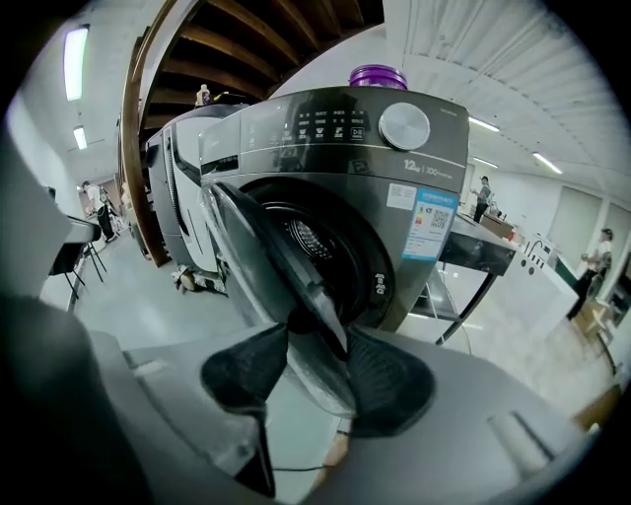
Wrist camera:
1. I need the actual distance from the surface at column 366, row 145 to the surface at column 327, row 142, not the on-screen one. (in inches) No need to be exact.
2 inches
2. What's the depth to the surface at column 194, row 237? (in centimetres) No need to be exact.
Looks like 62 centimetres.
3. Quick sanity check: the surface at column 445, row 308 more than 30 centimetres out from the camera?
Yes
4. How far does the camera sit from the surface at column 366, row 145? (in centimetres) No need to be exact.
Around 17 centimetres.
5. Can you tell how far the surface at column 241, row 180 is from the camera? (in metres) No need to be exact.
Roughly 0.27 metres from the viewpoint.
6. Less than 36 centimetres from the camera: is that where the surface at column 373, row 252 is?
Yes
